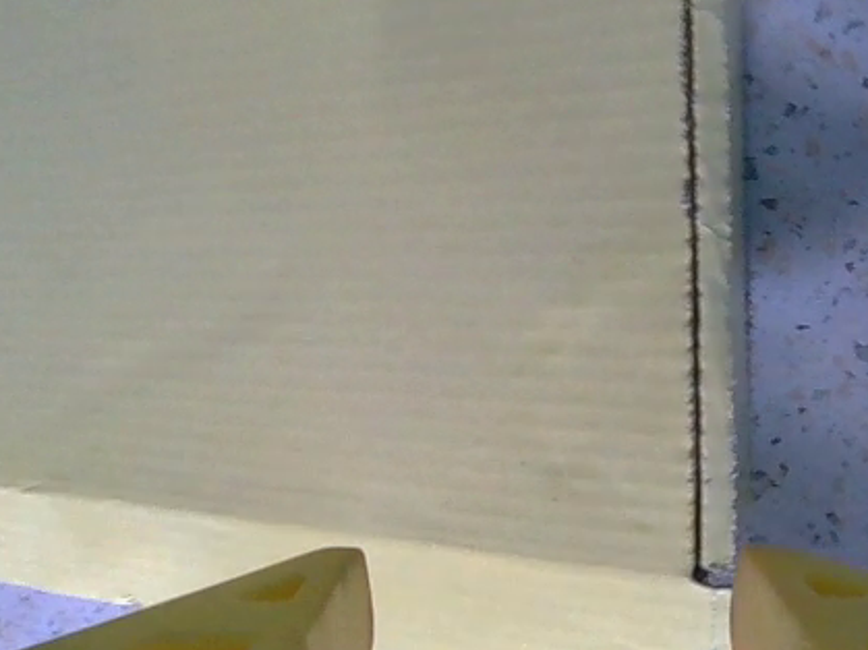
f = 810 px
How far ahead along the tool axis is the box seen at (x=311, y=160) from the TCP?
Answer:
7.5cm
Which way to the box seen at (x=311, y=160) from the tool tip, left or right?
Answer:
Left
